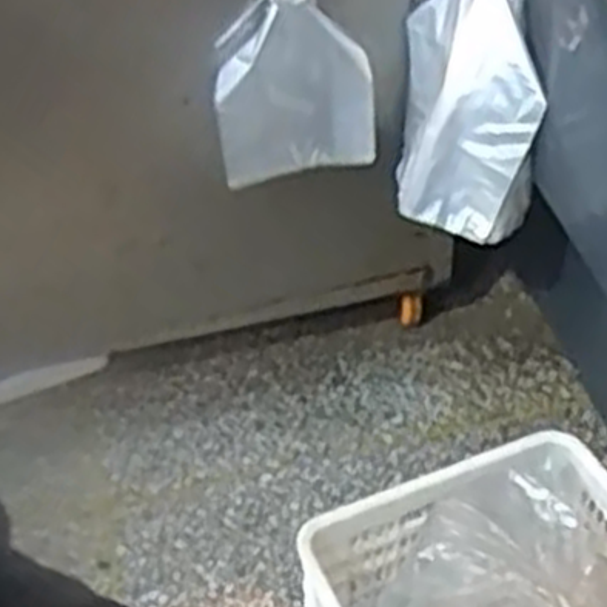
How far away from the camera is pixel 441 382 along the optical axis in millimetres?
1899

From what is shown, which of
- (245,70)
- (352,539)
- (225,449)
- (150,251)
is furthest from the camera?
(225,449)

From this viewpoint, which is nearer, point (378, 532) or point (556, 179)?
point (378, 532)

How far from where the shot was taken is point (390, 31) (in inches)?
62.00

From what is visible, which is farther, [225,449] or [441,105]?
[225,449]

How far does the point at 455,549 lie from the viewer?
1.17 metres

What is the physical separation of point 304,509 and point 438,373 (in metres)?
0.35

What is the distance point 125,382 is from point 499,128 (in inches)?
32.07

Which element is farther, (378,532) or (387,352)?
(387,352)

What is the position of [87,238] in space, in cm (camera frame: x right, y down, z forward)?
(-29.4, -8.8, 163.1)

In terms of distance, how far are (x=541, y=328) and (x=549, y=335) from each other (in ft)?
0.08

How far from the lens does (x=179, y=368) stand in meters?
1.93

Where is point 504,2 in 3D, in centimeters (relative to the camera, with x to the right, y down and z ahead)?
(23.6, -35.2, 139.3)

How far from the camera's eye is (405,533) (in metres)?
1.34

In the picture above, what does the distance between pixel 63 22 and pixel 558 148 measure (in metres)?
0.64

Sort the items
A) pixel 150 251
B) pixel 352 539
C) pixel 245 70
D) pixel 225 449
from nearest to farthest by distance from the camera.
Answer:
pixel 352 539
pixel 245 70
pixel 150 251
pixel 225 449

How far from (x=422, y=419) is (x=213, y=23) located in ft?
2.38

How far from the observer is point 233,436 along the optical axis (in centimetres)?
181.7

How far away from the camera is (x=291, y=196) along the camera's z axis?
1634mm

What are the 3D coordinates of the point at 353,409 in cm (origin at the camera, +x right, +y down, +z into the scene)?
(7.9, 16.7, 186.6)

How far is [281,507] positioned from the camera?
171.6cm

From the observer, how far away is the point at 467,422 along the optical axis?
184.9 centimetres

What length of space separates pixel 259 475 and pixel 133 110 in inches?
22.68
